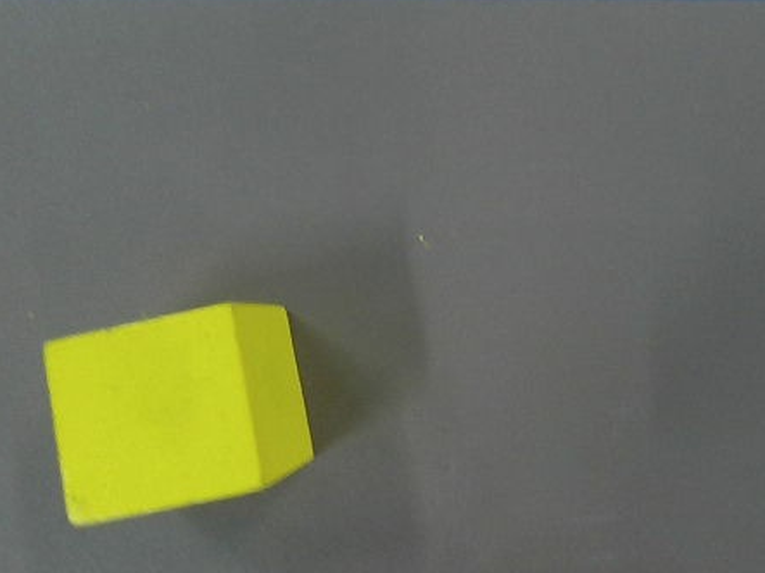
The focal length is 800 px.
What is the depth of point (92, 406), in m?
0.200
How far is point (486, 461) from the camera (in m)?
0.242
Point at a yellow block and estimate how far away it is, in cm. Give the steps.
Position in the image: (178, 409)
Edges: (158, 318), (195, 502)
Size in pixels = √((195 − 158)² + (502 − 318)²) = 188 px
Actual size ≈ 4.6 cm
Depth = focal length × actual size / size in pixels = 800 × 4.6 / 188 = 19.6 cm
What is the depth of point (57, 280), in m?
0.254
